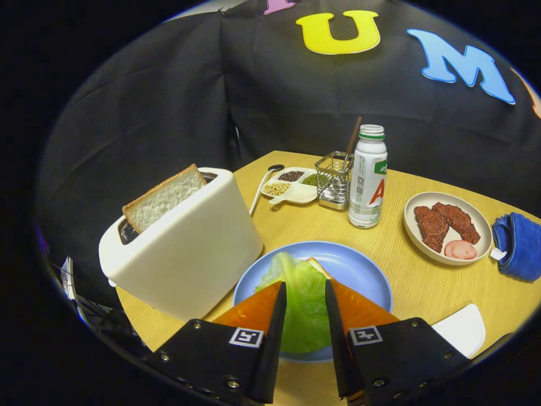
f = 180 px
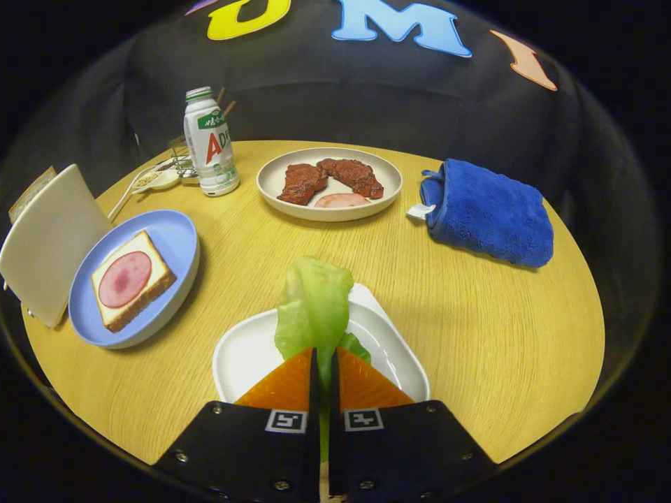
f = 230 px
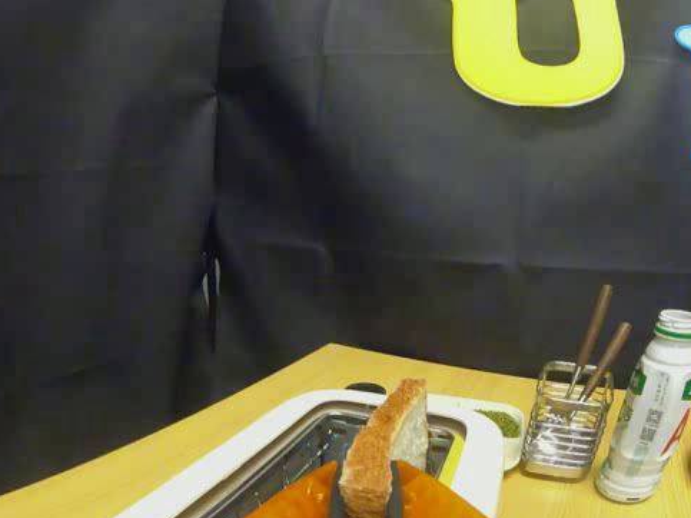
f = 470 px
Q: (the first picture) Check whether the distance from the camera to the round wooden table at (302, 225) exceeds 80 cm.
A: no
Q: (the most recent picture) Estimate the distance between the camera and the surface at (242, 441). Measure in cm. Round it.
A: about 20 cm
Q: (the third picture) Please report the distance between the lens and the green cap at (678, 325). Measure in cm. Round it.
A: about 30 cm
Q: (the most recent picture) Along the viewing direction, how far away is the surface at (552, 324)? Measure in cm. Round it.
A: about 67 cm
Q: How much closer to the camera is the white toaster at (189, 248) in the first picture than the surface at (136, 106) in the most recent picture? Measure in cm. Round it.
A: 54 cm
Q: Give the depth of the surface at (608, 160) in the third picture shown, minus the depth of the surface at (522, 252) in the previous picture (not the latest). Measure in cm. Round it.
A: 40 cm
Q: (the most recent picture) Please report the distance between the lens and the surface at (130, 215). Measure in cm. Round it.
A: about 76 cm
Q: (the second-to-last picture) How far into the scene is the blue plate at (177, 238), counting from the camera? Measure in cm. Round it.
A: about 23 cm
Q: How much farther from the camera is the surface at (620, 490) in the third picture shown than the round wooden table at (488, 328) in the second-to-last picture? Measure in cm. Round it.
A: 15 cm
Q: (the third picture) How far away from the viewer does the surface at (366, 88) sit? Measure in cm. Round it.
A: about 75 cm
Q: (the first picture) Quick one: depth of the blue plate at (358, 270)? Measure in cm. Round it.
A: about 23 cm
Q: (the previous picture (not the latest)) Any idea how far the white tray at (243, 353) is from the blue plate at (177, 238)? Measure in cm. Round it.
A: about 18 cm
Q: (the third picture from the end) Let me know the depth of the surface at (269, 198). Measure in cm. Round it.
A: about 47 cm
